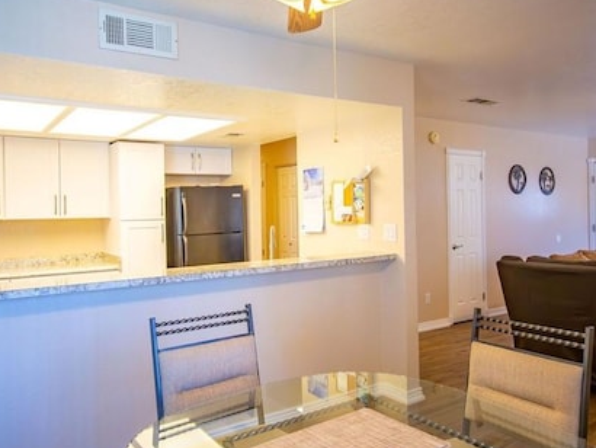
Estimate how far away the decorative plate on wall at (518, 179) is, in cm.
656.2
